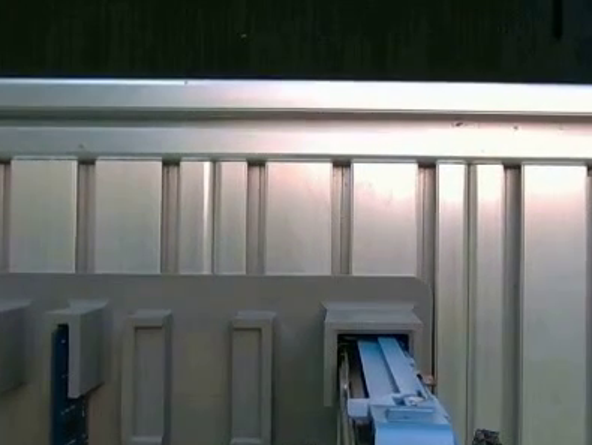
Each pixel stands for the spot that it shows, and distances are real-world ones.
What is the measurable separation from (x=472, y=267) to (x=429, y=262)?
2.0 centimetres

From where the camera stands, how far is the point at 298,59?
108.2cm

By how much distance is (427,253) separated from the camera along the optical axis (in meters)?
0.272

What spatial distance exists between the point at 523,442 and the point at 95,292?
0.208 meters

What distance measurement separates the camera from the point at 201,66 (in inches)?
43.17

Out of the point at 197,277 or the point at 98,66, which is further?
the point at 98,66

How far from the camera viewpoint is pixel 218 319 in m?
0.269

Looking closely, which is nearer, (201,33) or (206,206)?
(206,206)

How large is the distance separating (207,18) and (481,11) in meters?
0.503

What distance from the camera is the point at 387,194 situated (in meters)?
0.273

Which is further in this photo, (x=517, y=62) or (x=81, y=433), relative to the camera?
(x=517, y=62)

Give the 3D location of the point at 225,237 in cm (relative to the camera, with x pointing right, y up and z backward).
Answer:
(-3.2, -0.7, -27.8)

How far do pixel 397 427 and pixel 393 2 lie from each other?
106.1 cm

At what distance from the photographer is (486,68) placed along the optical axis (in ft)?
3.460

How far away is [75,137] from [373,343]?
0.168 meters

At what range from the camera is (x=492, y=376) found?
267mm

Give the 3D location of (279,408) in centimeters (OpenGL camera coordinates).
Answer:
(-0.7, -8.3, -26.6)

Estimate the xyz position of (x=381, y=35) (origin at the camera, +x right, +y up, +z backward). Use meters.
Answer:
(0.157, 0.342, -1.071)

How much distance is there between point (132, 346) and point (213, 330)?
35 mm

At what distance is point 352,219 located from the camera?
0.274m

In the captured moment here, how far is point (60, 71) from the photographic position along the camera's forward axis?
44.20 inches
